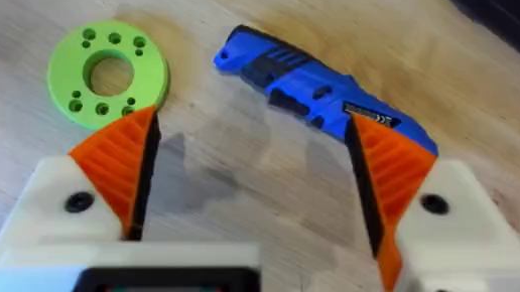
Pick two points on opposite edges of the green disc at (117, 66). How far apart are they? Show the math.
Actual size ≈ 8.7 cm
Endpoints: (49, 91), (159, 52)
Size in the image = √((159 - 49)² + (91 - 52)²) = 117 px
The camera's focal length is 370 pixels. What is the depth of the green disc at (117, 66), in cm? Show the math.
Distance = focal length · actual size / size in the image = 370 · 8.7 / 117 = 27.5 cm
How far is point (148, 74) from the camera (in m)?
0.29
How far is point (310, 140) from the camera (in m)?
0.33
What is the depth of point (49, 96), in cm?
29.4
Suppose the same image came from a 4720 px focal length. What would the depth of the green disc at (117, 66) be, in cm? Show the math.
Distance = focal length · actual size / size in the image = 4720 · 8.7 / 117 = 351.0 cm
